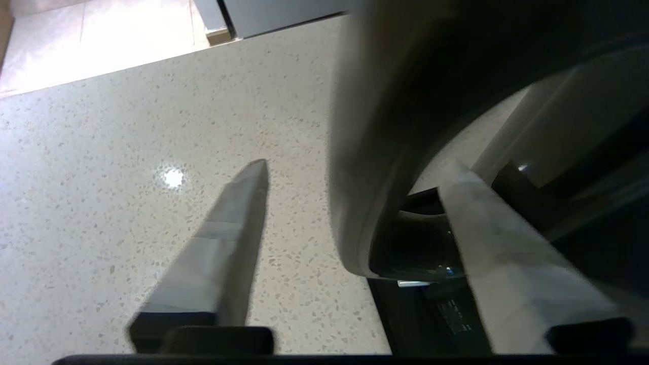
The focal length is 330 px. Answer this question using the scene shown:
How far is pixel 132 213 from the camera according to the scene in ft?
0.95

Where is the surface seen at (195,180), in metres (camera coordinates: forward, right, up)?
(0.297, -0.115, 0.005)

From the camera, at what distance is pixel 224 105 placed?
1.087 ft

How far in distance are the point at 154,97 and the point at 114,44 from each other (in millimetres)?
1773

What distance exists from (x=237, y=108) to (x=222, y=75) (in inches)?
1.96

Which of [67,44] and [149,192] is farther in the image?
[67,44]

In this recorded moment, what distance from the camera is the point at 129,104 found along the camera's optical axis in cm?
34.4

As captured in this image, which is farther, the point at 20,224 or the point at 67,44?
the point at 67,44

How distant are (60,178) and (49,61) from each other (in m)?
1.91

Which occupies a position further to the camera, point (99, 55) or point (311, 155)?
point (99, 55)

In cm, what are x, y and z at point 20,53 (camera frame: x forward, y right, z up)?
(173.9, -160.3, 69.6)

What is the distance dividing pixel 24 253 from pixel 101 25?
203.0cm

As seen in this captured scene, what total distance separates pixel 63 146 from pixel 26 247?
103mm

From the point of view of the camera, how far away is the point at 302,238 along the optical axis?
26.4 cm

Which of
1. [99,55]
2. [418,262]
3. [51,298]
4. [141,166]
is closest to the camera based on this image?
[418,262]

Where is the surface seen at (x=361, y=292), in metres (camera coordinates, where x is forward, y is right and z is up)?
(0.241, 0.027, -0.078)

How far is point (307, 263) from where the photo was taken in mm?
255

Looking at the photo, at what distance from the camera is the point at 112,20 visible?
181.2 cm

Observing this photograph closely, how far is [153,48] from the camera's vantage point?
1.67m

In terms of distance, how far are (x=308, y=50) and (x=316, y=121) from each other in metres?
0.09

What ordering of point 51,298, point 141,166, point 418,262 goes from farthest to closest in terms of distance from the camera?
point 141,166 → point 51,298 → point 418,262

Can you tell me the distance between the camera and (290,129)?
1.020 feet

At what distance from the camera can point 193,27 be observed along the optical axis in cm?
170.1
